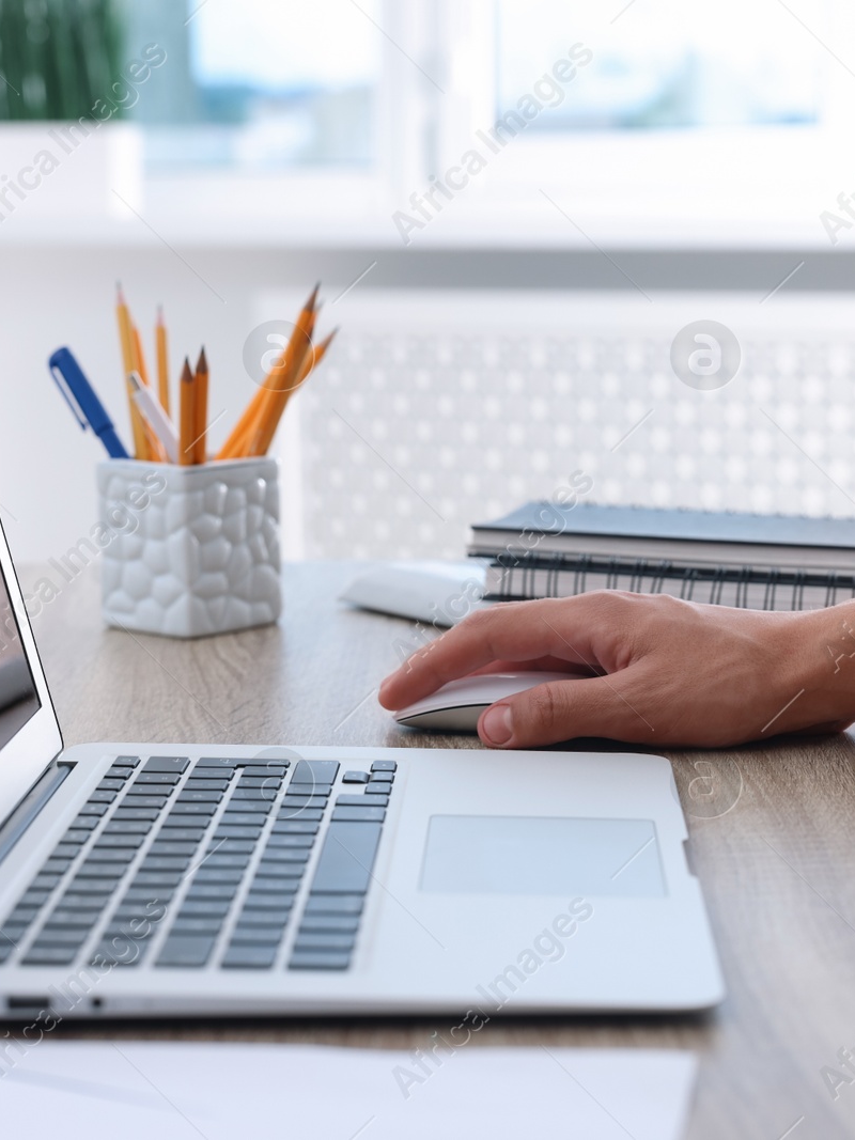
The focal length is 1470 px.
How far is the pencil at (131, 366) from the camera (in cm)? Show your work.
Edges: (121, 287), (142, 460)
Real size across the line of sight ≈ 12.0 cm
Size in pixels = √((142 - 121)² + (460 - 287)²) = 174 px
Depth = focal length · real size / size in pixels = 1470 · 12.0 / 174 = 101.4 cm
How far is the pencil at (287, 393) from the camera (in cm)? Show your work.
Edges: (335, 327), (258, 456)
Real size across the line of sight ≈ 10.5 cm
Size in pixels = √((335 - 258)² + (456 - 327)²) = 150 px
Depth = focal length · real size / size in pixels = 1470 · 10.5 / 150 = 102.9 cm
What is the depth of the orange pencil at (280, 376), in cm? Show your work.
Edges: (318, 289), (214, 461)
Real size across the line of sight ≈ 13.7 cm
Size in pixels = √((318 - 214)² + (461 - 289)²) = 201 px
Depth = focal length · real size / size in pixels = 1470 · 13.7 / 201 = 100.2 cm
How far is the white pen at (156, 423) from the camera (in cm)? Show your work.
Edges: (128, 373), (178, 462)
Real size across the line of sight ≈ 6.8 cm
Size in pixels = √((178 - 128)² + (462 - 373)²) = 102 px
Depth = focal length · real size / size in pixels = 1470 · 6.8 / 102 = 98.0 cm
